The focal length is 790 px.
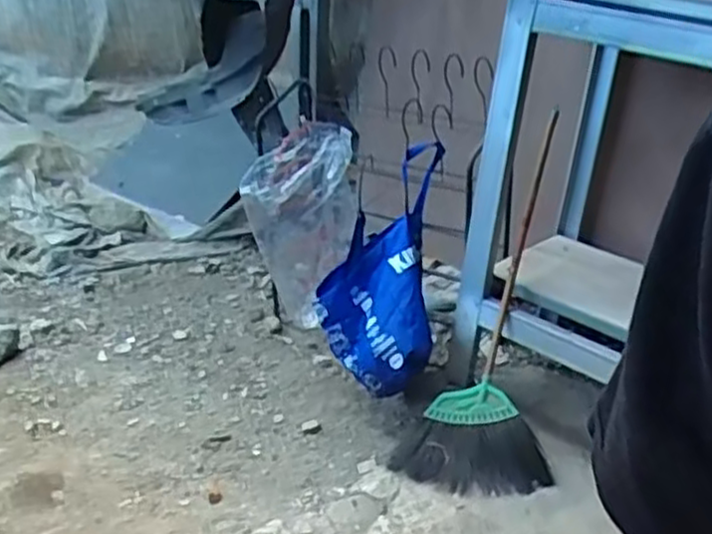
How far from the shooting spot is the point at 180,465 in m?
1.947

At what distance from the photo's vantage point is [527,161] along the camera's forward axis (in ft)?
5.959

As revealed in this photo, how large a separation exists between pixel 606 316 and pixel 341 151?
0.820 meters

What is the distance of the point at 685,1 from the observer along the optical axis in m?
1.511

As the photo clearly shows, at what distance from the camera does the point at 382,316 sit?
196.0 cm

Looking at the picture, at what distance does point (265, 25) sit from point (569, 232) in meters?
1.032

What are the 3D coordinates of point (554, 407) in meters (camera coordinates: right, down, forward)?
(0.527, 0.375, 2.069)

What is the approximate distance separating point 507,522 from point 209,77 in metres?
1.621

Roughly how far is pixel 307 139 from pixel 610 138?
0.793 m

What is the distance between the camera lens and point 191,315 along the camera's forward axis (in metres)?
2.535

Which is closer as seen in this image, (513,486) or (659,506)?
(659,506)

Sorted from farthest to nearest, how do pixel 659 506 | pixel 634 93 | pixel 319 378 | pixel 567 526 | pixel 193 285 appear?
pixel 193 285, pixel 319 378, pixel 634 93, pixel 567 526, pixel 659 506

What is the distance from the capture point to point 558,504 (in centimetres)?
175.7

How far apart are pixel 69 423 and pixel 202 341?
475 millimetres

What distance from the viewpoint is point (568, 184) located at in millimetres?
2064

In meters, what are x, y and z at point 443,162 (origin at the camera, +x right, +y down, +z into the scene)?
(0.214, -0.254, 1.913)

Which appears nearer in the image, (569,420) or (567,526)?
(567,526)

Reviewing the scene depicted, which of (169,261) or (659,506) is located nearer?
(659,506)

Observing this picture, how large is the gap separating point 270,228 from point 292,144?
350 mm

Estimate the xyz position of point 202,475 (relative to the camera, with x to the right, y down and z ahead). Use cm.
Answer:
(-37.1, 50.5, 191.8)

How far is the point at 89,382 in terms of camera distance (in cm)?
225.7

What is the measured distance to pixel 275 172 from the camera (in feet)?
6.671

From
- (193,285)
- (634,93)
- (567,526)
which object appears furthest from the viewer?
(193,285)
